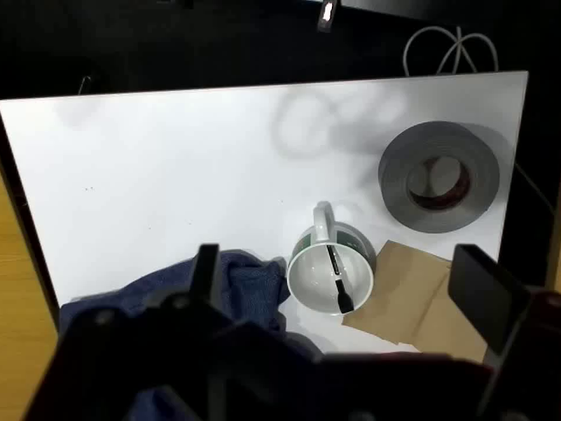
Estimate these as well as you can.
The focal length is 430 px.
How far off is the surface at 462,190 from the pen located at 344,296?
8.7 in
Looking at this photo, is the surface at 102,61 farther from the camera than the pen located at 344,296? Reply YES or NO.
YES
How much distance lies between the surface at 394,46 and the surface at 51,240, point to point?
41.7 in
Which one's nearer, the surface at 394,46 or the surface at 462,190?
The surface at 462,190
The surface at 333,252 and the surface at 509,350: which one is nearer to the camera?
The surface at 509,350
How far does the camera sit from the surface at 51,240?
28.3 in
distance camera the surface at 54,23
52.0 in
